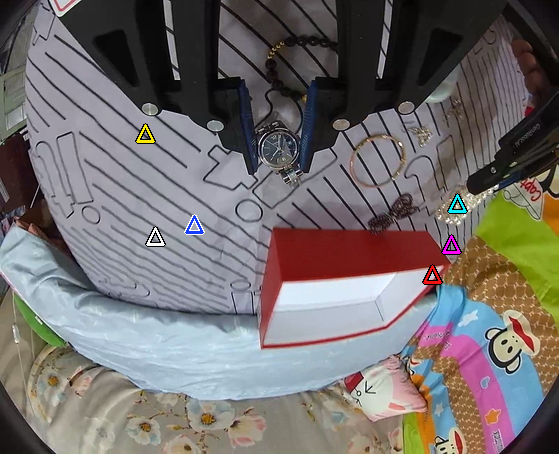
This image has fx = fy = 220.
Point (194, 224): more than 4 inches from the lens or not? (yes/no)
yes
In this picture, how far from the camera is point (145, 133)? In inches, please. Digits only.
5.4
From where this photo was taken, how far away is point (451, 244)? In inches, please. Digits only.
11.6
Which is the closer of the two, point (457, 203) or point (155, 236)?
point (457, 203)
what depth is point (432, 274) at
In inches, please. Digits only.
9.5
